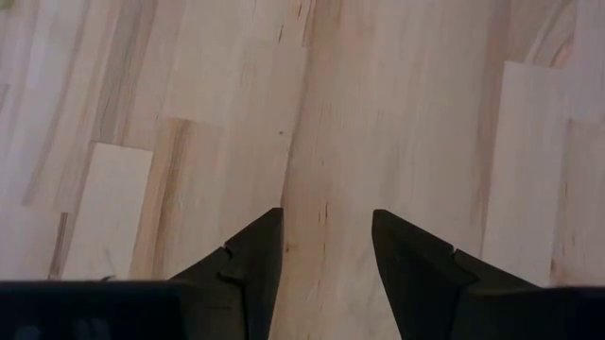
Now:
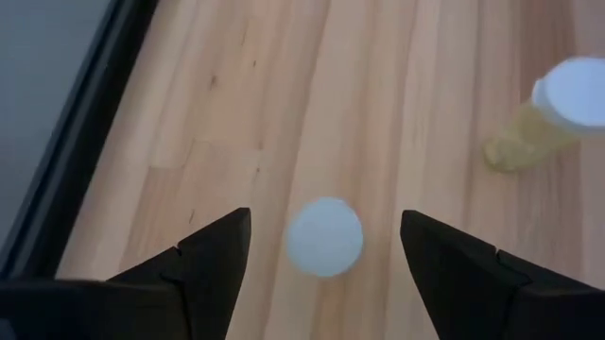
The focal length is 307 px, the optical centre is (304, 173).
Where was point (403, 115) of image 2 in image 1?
out of view
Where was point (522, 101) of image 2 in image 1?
out of view
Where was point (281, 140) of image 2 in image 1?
out of view
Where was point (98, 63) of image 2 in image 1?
out of view
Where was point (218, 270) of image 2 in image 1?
on the gripper
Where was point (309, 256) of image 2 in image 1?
out of view
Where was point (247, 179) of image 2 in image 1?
out of view
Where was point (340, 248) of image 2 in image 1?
out of view
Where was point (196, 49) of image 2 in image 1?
out of view
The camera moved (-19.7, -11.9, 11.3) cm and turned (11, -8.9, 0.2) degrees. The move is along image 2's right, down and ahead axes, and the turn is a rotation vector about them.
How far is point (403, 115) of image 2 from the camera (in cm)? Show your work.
Same point in image 1: out of view, so can't triangulate
Depth by eye ~ 17.0 cm
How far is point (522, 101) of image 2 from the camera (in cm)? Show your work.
Same point in image 1: out of view, so can't triangulate
Depth by eye ~ 16.3 cm
